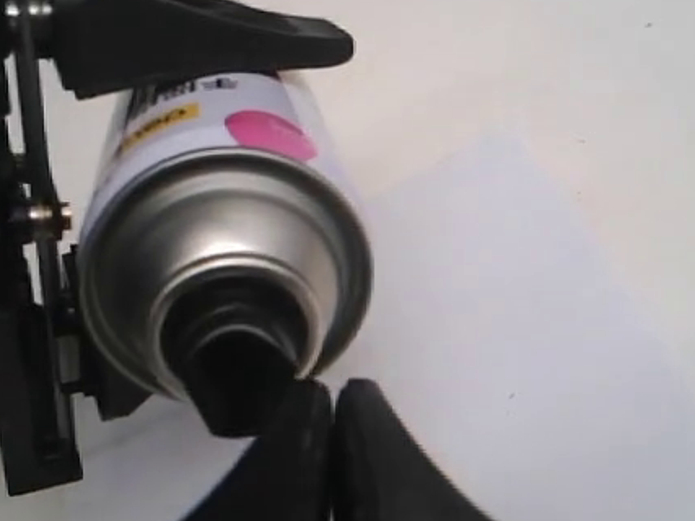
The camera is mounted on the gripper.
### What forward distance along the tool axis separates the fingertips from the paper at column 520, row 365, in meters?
about 0.140 m

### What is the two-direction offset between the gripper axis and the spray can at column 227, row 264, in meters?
0.018 m left, 0.021 m up

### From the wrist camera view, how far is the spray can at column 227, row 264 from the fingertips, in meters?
about 0.045 m

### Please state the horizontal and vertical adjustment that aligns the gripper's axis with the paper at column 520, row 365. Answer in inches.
2.7 in right, 2.2 in down

